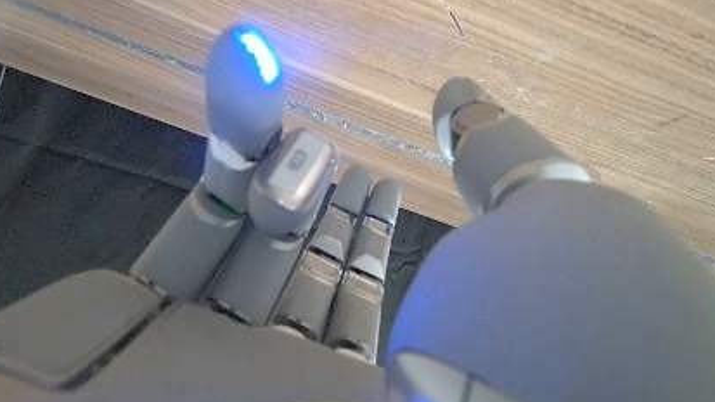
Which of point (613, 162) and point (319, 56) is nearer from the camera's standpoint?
point (319, 56)

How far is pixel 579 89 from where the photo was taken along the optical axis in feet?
0.89

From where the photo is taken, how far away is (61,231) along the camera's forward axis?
1.960 feet

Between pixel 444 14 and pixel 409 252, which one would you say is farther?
pixel 409 252

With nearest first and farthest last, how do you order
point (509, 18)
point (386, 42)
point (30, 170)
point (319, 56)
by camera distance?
point (509, 18)
point (386, 42)
point (319, 56)
point (30, 170)

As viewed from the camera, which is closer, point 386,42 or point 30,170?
point 386,42

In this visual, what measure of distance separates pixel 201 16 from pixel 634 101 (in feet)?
1.02

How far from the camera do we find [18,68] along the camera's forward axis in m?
0.55

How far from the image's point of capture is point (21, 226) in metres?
0.59

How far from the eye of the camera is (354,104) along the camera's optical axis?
37.7 cm

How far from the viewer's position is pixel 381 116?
386 mm

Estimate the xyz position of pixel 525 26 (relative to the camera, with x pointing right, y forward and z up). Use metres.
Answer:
(0.091, 0.233, 0.088)

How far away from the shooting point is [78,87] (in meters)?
0.56

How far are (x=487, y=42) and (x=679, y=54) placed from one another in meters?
0.09

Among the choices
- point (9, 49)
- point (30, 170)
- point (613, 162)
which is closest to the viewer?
point (613, 162)

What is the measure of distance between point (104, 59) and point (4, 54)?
22.0 cm

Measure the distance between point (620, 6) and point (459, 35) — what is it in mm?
79

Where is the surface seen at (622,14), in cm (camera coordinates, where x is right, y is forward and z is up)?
(12.7, 21.1, 8.3)

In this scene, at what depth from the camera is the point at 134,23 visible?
1.122ft

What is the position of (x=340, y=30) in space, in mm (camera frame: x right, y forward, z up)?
(-14, 278, 109)

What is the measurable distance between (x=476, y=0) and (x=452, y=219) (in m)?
0.47

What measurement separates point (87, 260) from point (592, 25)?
71.6 centimetres

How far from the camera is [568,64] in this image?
253 millimetres
